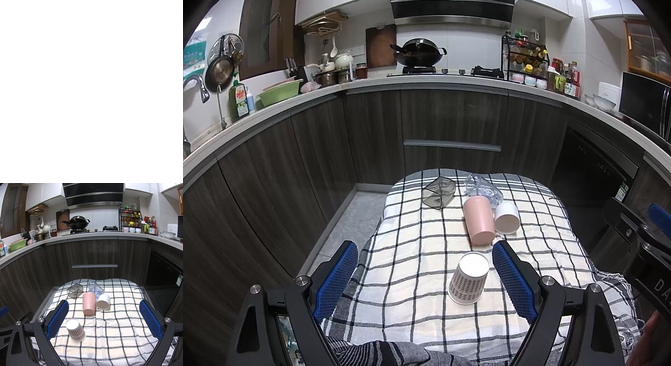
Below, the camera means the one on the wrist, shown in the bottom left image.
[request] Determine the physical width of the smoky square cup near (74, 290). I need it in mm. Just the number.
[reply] 78
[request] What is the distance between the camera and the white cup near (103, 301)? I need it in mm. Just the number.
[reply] 427
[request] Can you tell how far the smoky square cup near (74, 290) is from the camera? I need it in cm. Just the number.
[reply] 54.7
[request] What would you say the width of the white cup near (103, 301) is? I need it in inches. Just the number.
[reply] 2.6
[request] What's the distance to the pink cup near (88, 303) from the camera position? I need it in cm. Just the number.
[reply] 41.7
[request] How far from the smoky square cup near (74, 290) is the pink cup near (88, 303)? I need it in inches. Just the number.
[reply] 6.9
